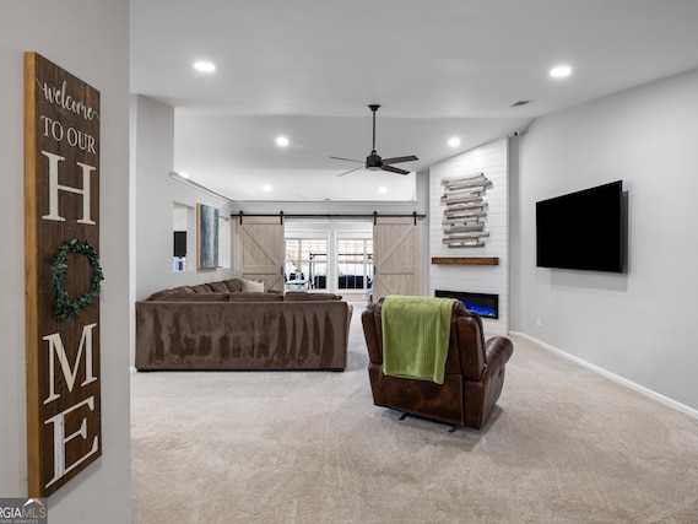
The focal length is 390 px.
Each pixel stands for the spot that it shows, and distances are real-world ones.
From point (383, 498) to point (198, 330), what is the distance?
9.58 feet

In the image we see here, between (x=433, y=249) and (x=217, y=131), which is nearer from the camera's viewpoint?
(x=217, y=131)

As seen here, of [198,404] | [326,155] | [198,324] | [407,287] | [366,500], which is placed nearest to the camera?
[366,500]

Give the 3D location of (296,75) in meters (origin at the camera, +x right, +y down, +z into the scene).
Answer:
(-0.49, -1.77, 3.76)

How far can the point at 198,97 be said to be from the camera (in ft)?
14.4

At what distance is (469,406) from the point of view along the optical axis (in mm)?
2696

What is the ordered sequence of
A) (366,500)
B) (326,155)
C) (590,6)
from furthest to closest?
(326,155), (590,6), (366,500)

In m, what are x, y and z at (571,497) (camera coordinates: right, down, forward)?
(1.16, 1.23, 2.02)

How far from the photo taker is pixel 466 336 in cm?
259

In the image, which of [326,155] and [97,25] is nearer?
[97,25]

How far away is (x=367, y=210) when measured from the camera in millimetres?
8834

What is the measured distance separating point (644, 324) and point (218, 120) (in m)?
5.42

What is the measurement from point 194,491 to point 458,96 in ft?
13.7

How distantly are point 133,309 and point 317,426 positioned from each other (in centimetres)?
269

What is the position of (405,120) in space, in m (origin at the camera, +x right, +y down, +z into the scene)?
(0.78, -1.93, 5.36)

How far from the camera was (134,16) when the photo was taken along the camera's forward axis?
283 cm

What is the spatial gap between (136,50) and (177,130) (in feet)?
8.29

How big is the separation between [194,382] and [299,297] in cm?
135

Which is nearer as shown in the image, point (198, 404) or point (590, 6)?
point (590, 6)

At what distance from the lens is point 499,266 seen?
6098 mm

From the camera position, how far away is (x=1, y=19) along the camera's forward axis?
1.15 m

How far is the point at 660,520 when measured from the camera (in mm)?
1833

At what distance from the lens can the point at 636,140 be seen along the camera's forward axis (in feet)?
12.1
